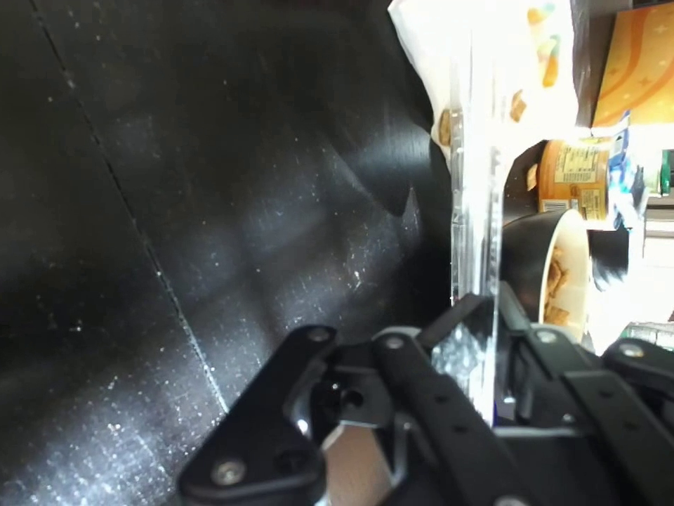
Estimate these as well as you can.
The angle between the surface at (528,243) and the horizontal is 77°.
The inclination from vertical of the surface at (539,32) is 86°.
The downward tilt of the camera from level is 40°.
